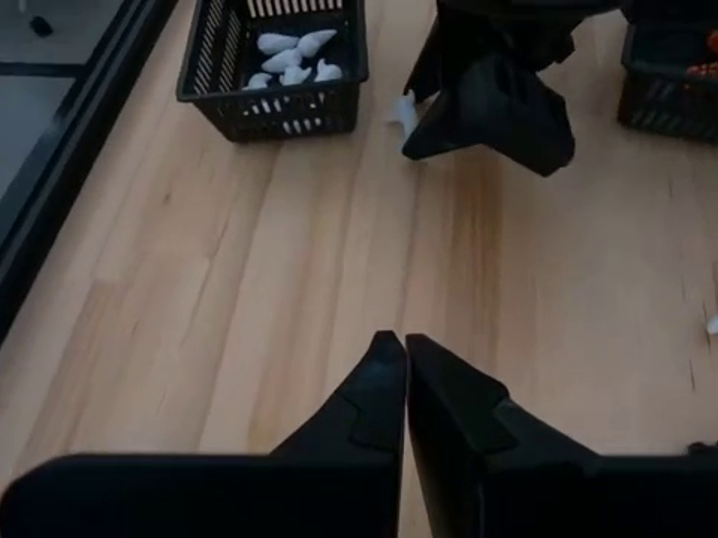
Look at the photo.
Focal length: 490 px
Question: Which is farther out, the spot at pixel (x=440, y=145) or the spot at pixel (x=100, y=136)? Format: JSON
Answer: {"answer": "spot at pixel (x=100, y=136)"}

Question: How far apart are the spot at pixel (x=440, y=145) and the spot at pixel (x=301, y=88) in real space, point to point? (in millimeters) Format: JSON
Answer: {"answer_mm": 88}

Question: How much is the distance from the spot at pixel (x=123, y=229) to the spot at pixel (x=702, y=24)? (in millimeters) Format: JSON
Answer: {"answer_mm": 419}

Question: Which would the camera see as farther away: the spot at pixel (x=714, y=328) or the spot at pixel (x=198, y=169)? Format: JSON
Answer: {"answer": "spot at pixel (x=198, y=169)"}

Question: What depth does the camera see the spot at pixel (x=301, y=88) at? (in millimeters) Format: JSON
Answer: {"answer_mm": 285}

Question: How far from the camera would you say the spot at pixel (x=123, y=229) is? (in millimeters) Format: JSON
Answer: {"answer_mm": 310}

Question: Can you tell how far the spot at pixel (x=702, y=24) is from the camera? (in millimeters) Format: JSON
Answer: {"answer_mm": 333}

